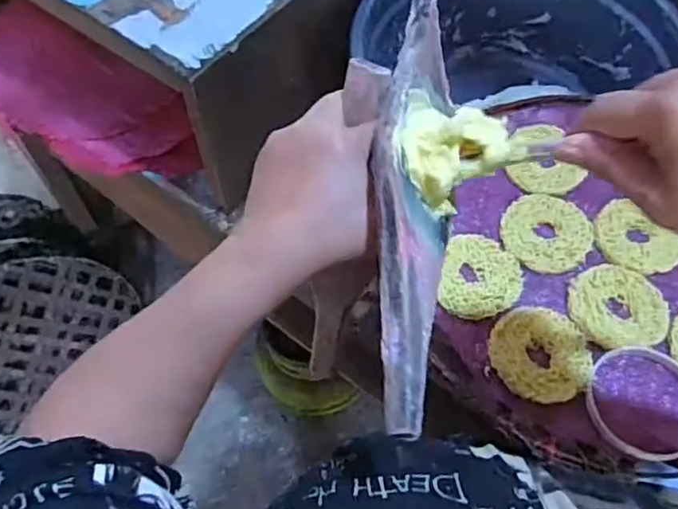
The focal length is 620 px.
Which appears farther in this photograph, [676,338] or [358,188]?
[676,338]

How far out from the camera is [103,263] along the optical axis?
153.7 cm

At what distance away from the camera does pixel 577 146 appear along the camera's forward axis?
27.9 cm

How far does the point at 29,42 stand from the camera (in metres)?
0.997

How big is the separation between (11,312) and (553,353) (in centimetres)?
125.4

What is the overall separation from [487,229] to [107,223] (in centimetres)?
115.8

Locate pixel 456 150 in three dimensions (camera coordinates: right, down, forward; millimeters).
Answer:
(58, -52, 306)

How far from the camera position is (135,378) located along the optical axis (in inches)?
13.06

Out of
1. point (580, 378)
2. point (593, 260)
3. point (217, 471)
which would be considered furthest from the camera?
point (217, 471)

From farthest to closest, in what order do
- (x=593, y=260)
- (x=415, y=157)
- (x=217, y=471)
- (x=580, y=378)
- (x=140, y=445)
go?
(x=217, y=471) > (x=593, y=260) > (x=580, y=378) > (x=140, y=445) > (x=415, y=157)

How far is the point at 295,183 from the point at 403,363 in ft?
0.361

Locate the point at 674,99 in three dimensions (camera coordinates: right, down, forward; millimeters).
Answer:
(132, -61, 238)

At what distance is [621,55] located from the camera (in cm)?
84.8

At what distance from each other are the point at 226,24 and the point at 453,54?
0.414 m

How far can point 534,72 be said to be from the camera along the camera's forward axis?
947 mm

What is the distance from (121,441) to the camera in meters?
0.329

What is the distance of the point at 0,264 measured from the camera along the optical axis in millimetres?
1383

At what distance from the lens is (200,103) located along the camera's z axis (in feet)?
2.251

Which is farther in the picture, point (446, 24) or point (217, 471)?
point (217, 471)

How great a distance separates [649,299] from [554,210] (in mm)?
113

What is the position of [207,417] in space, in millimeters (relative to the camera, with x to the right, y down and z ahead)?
(-292, 366, 1411)

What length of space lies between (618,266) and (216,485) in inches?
43.29

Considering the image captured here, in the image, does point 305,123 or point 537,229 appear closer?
point 305,123
